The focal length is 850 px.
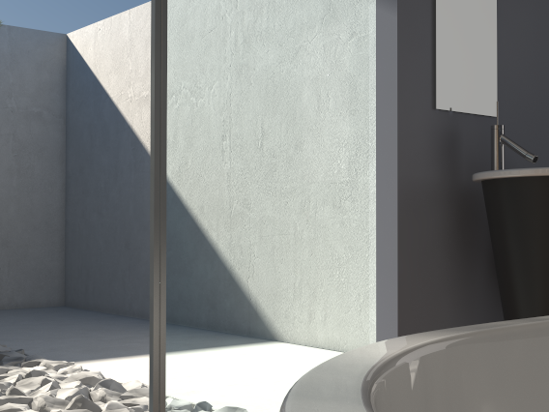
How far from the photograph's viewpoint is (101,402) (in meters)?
3.83

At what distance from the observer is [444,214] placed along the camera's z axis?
307 cm

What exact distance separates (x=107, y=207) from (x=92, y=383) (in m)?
3.74

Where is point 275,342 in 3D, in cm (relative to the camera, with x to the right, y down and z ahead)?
(0, 43, 271)

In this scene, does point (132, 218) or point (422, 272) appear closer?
point (422, 272)

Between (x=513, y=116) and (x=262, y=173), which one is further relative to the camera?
(x=513, y=116)

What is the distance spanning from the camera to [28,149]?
328 inches

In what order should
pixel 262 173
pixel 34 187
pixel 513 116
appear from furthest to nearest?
pixel 34 187 > pixel 513 116 > pixel 262 173

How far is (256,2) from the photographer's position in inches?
106

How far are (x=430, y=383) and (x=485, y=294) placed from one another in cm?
273

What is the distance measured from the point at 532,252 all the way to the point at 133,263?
5.27 metres

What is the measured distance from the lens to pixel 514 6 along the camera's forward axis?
11.0 feet

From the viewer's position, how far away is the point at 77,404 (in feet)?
11.9

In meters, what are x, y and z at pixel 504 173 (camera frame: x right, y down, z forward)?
(0.71, -0.10, 2.68)

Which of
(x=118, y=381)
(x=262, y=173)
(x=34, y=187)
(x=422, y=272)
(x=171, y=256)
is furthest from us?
(x=34, y=187)

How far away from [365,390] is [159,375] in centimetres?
208

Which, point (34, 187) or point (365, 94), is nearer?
point (365, 94)

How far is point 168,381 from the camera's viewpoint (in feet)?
8.04

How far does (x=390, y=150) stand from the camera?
2943mm

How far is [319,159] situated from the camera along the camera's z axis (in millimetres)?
2844

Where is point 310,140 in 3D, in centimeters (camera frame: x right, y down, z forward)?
(12, -21, 282)

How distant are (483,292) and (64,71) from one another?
20.9 ft

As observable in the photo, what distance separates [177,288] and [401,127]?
99cm
